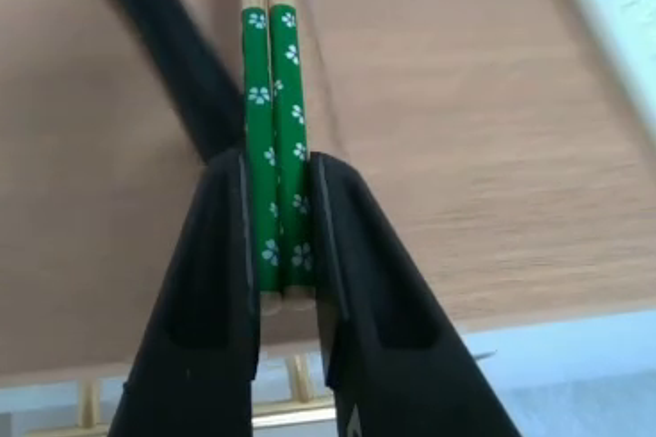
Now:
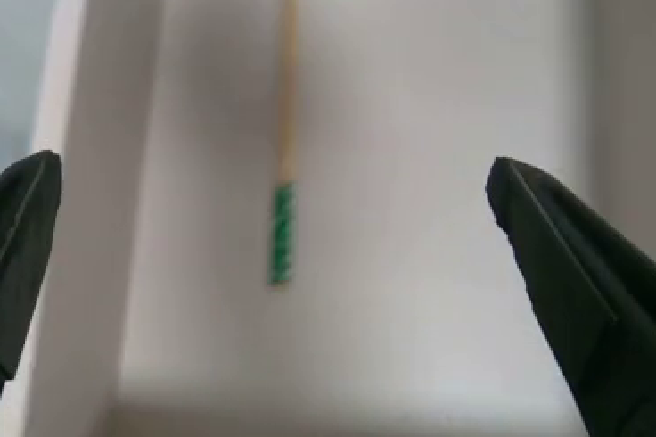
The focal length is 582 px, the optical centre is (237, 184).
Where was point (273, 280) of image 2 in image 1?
out of view
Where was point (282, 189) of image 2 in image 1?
out of view
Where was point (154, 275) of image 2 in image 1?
out of view
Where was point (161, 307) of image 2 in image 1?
out of view
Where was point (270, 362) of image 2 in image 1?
out of view
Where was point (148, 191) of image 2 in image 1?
out of view
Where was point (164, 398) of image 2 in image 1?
out of view
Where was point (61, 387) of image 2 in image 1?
out of view
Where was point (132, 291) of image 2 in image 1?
out of view
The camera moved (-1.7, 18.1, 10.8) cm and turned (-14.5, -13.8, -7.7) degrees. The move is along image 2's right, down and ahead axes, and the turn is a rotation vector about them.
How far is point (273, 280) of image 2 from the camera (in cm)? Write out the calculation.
Match in image 1: out of view, so can't triangulate
Depth by eye ≈ 44.2 cm
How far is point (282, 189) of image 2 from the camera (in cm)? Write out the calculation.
Match in image 1: out of view, so can't triangulate
Depth by eye ≈ 45.0 cm
